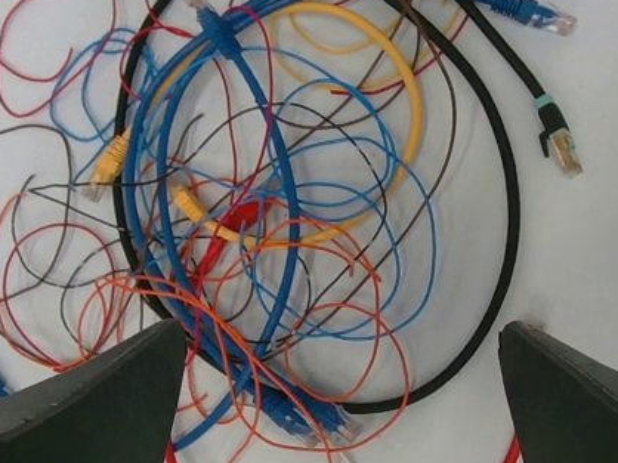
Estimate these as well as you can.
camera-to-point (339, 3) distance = 35 cm
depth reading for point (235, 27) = 35 cm
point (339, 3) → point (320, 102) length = 6 cm
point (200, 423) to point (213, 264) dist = 9 cm
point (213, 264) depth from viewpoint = 35 cm
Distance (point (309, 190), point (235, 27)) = 11 cm
